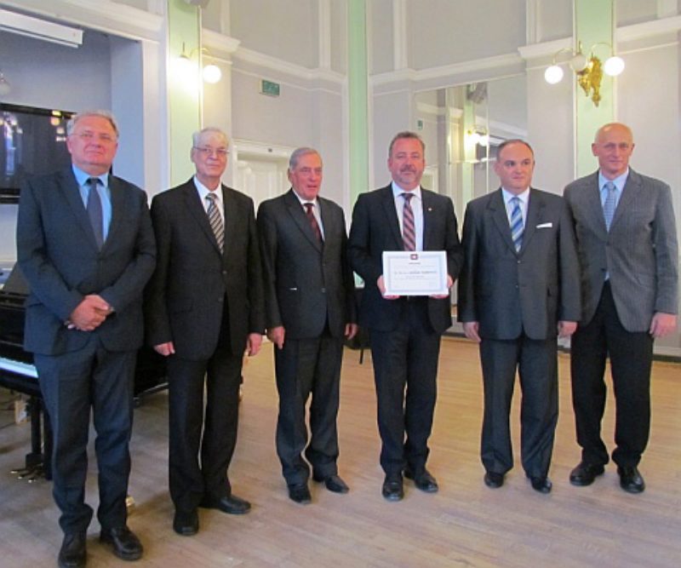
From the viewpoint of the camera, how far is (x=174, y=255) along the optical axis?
245cm

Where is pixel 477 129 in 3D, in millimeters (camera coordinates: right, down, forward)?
(1772, -2009, 8281)

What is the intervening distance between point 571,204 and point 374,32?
5742 millimetres

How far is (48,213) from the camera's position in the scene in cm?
218

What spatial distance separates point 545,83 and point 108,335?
233 inches

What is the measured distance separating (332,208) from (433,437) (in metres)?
1.65

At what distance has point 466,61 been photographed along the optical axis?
7402mm

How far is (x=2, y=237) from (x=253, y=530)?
4091mm

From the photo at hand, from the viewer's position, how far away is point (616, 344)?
2869 millimetres

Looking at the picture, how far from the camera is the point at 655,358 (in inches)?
241

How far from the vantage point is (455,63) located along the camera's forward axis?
24.6 ft

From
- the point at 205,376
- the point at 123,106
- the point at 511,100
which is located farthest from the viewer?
the point at 511,100

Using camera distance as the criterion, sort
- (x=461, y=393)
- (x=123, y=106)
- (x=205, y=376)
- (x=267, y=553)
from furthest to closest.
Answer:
(x=123, y=106) > (x=461, y=393) > (x=205, y=376) > (x=267, y=553)

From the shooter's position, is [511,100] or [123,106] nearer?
[123,106]

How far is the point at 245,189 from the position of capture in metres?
7.42

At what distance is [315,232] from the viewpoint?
9.08 feet

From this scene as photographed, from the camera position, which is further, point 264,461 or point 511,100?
point 511,100

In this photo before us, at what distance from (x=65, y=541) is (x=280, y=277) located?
1287mm

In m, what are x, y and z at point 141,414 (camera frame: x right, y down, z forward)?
(-1.36, 0.89, 4.37)

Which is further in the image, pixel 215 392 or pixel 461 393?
pixel 461 393

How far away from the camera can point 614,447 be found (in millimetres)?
3529

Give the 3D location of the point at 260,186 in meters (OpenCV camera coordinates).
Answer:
(-0.95, -1.17, 7.61)

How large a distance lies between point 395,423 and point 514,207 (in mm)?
1103
